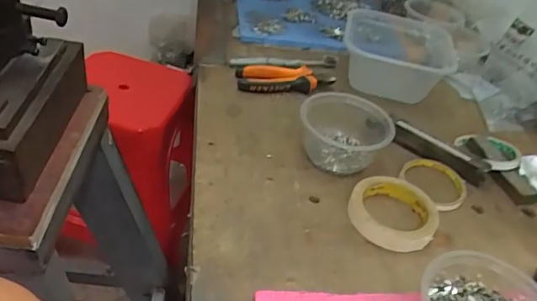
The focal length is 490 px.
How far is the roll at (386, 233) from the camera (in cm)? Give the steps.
Opposite edges: (348, 213), (438, 213)
Actual span across the line of sight ~ 10.3 cm
Apparent span = 438 - 348 = 90 px
Distance from the camera = focal length * actual span / apparent span = 490 * 10.3 / 90 = 56.1 cm
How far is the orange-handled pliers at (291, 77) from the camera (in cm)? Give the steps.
Opposite edges: (237, 78), (335, 80)
Actual span across the line of sight ~ 15.0 cm
Apparent span = sqrt((335 - 237)**2 + (80 - 78)**2) = 98 px
Distance from the camera = focal length * actual span / apparent span = 490 * 15.0 / 98 = 75.0 cm
